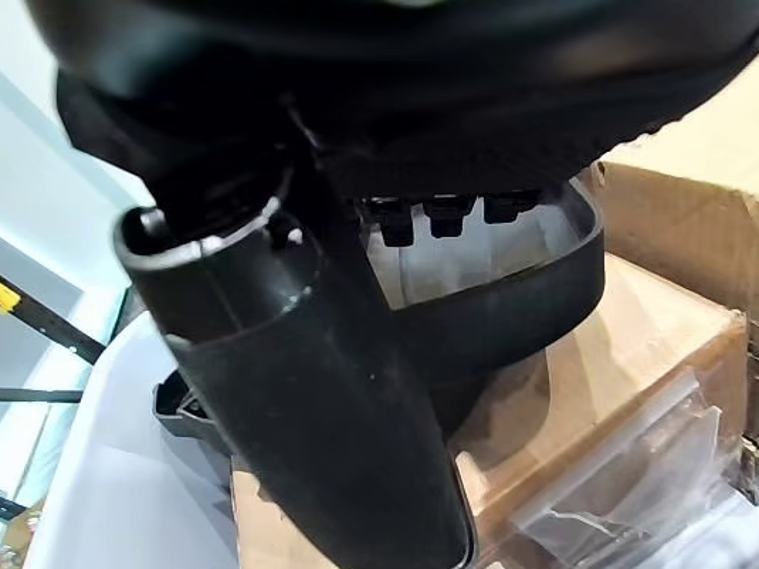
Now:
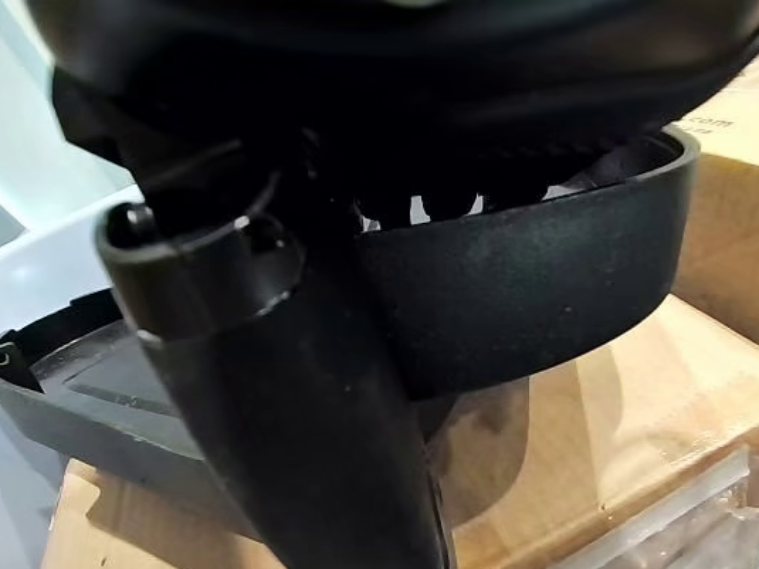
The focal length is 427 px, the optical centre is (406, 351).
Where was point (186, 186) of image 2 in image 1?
on the gripper
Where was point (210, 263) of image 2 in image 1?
on the gripper
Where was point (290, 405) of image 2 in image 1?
on the gripper
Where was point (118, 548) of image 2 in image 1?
hidden
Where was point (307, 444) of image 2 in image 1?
on the gripper
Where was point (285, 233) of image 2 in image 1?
on the gripper
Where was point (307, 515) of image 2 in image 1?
on the gripper
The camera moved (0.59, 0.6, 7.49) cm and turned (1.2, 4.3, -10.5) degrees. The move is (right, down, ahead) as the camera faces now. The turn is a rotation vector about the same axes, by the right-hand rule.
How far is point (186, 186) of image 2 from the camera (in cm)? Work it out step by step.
Match in image 1: it moves with the camera, so can't triangulate
Depth ≈ 5.3 cm
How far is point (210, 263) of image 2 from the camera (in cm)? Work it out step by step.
Match in image 1: it moves with the camera, so can't triangulate
Depth ≈ 4.9 cm
